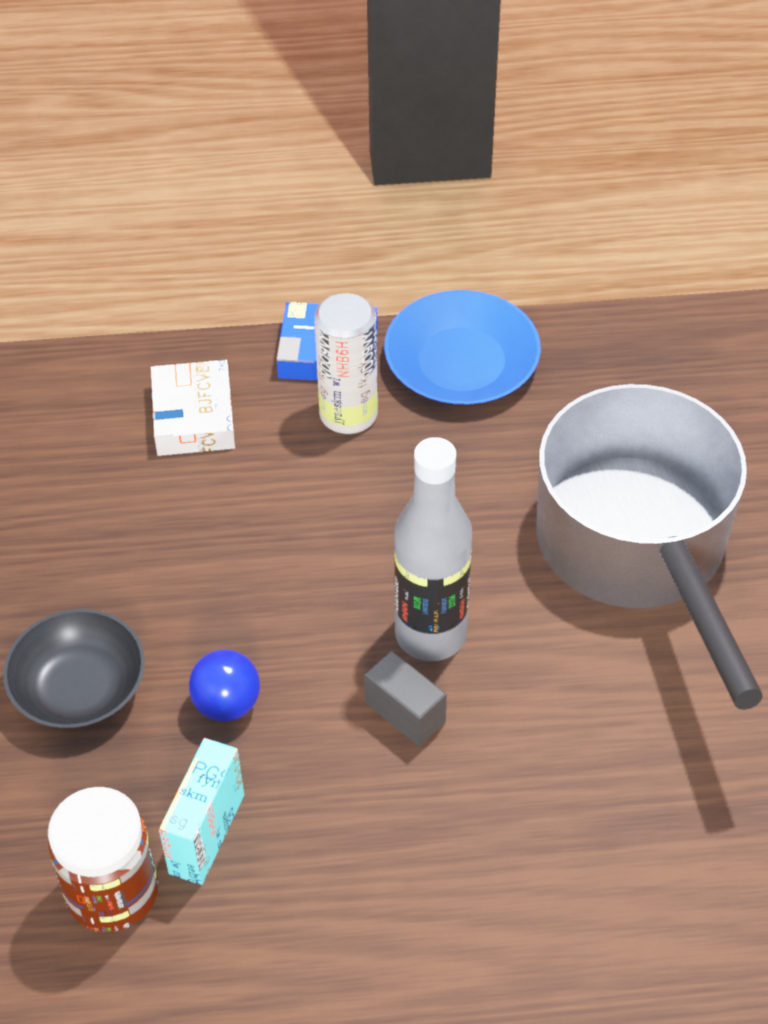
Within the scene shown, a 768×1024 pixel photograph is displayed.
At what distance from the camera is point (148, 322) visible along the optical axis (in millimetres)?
2706

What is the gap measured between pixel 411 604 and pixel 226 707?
0.547ft

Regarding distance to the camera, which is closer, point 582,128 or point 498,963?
point 498,963

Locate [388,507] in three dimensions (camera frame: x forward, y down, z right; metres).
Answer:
(1.556, -0.004, 0.004)

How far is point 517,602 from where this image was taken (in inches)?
58.75

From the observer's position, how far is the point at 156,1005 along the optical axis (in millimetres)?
1276

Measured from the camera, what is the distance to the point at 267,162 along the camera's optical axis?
115.35 inches

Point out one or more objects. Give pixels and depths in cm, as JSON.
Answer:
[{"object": "plate", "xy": [462, 346], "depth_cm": 166.9}, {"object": "bottle", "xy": [432, 559], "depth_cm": 134.7}]

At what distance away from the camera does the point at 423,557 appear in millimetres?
1347

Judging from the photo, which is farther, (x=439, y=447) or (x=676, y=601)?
(x=676, y=601)

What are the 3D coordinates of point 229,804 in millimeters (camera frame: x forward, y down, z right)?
(1346, 223, -118)

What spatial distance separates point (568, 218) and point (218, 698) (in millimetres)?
1640

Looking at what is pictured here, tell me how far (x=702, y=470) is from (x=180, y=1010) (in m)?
0.64

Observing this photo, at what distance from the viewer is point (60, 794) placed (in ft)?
4.54

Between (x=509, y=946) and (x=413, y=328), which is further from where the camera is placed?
(x=413, y=328)

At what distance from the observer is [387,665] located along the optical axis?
140.1cm

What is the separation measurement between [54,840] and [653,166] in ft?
6.48

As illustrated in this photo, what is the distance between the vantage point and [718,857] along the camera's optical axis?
1.34 meters
